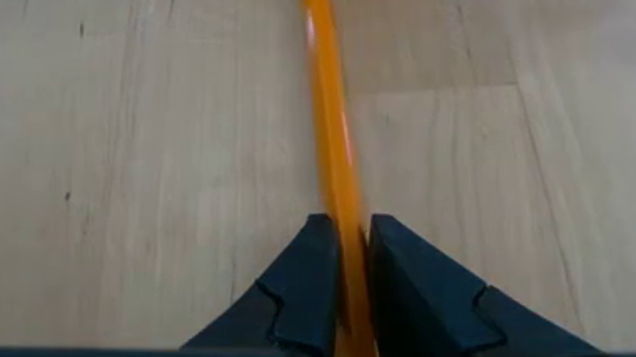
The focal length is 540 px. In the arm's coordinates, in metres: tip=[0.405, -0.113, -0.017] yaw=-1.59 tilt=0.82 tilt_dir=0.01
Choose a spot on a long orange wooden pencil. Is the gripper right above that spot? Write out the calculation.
Long orange wooden pencil: at (324, 95)
Going straight down, the gripper lands at: (340, 245)
Error right in the picture: about -0.003 m
Error up in the picture: about 0.027 m
Picture right, in the arm's axes = (cos(yaw), sin(yaw)) = (cos(-1.59), sin(-1.59)) = (-0.019, -1.000)
Picture up, in the arm's axes = (-sin(yaw), cos(yaw)) = (1.000, -0.019)
Move = error right * picture right + error up * picture up = -0.003 * (-0.019, -1.000) + 0.027 * (1.000, -0.019) = (0.027, 0.002) m
Target = tip + move = (0.405, -0.113) + (0.027, 0.002) = (0.432, -0.111) m
Distance to move = sqrt(0.027^2 + 0.002^2) = 0.027 m
Lined up (within 0.02 m)? 0.027 >= 0.02, so no
